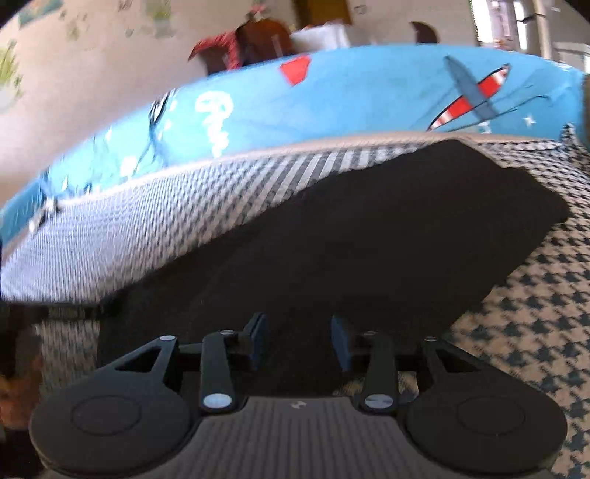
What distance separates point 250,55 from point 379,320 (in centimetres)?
172.0

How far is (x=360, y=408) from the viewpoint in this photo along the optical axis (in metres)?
0.054

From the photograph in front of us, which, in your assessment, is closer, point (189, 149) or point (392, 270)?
point (392, 270)

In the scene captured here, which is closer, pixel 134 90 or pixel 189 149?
pixel 189 149

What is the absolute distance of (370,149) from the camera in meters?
0.395

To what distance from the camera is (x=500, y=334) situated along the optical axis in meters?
0.148

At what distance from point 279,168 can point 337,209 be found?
18.1 centimetres

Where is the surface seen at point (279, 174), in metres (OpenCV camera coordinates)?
(-0.027, -0.119, 0.399)

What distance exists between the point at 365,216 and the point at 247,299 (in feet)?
0.433

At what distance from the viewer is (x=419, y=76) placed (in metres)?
0.348

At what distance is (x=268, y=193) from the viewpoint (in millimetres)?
362

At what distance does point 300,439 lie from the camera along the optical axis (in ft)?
0.147

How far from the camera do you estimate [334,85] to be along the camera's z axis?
39.7 centimetres

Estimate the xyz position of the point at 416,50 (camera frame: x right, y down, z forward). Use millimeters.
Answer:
(197, -338, 329)

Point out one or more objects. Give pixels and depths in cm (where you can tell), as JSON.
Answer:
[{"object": "black garment", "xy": [368, 228], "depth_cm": 24.4}, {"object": "houndstooth mat", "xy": [534, 313]}]

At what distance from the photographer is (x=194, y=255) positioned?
0.300 meters

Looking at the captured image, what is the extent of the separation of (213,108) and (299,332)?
0.471m

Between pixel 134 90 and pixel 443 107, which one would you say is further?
pixel 134 90
